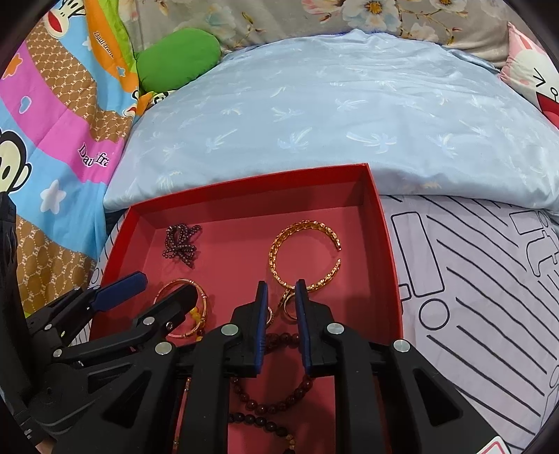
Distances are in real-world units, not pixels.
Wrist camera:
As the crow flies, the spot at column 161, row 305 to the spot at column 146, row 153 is 29.8 cm.
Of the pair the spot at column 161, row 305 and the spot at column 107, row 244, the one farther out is the spot at column 107, row 244.
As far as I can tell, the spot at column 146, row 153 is 29.1 cm from the camera.
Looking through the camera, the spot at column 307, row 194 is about 17.8 cm away.
